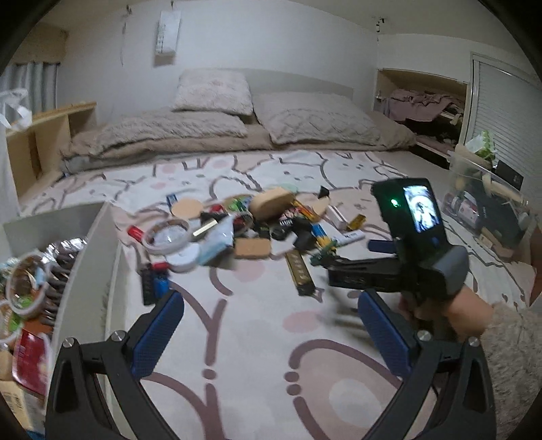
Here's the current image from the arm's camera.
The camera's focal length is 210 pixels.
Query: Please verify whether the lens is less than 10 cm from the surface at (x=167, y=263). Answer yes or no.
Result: No.
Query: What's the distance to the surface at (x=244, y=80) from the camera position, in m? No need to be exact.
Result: 0.87 m.
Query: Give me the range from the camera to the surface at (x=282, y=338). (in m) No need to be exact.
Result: 0.20 m.
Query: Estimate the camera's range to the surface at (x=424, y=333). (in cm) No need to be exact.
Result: 6 cm.
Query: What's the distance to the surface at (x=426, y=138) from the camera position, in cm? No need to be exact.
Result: 102 cm.
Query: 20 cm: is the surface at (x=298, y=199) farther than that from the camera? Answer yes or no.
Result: Yes.
